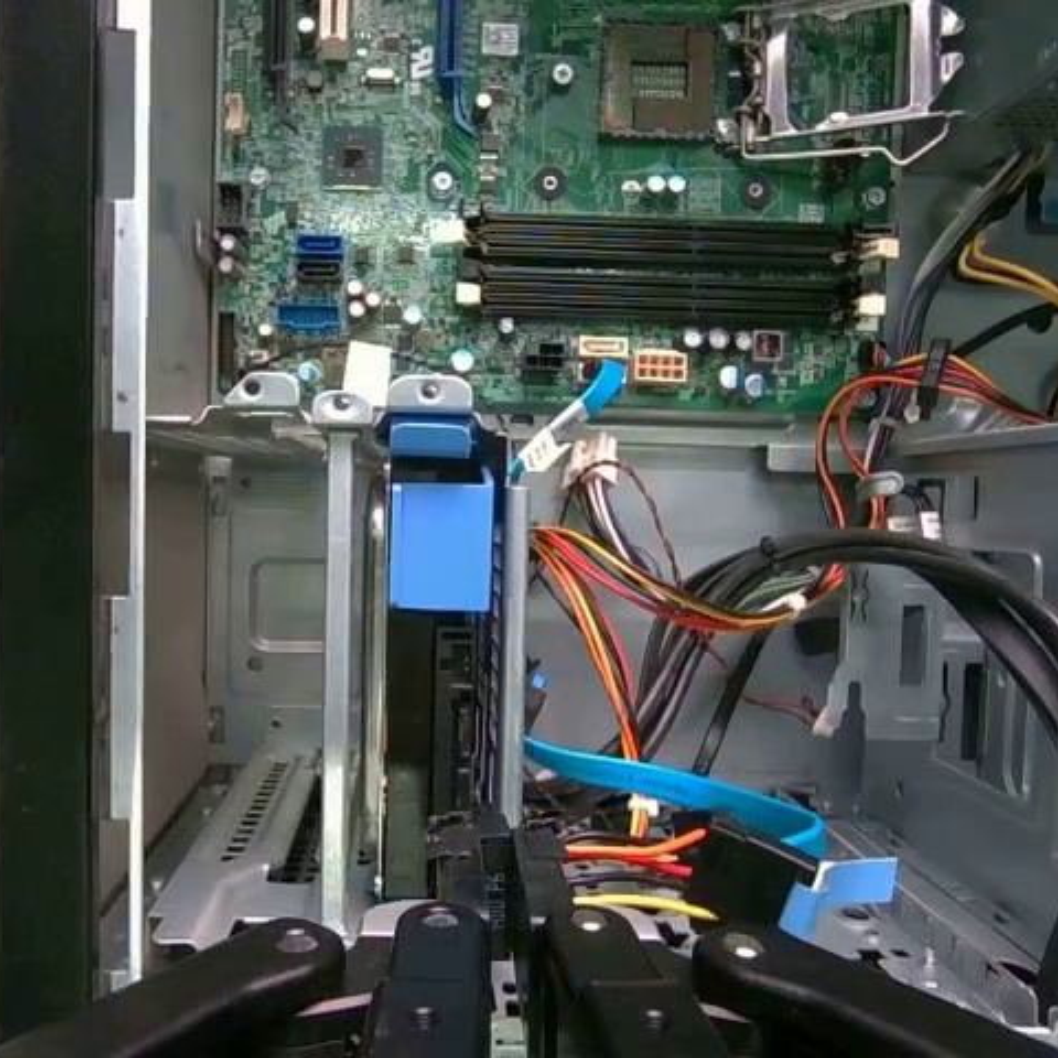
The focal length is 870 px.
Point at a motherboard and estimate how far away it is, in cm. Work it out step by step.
Position in the image: (503, 192)
Opposite edges: (217, 203), (887, 208)
Size in pixels = sqrt((887 - 217)^2 + (208 - 203)^2) = 670 px
Real size: about 24.4 cm
Depth = focal length * real size / size in pixels = 870 * 24.4 / 670 = 31.7 cm
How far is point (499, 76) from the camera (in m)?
0.314
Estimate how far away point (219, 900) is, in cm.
20.6
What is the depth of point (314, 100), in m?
0.314
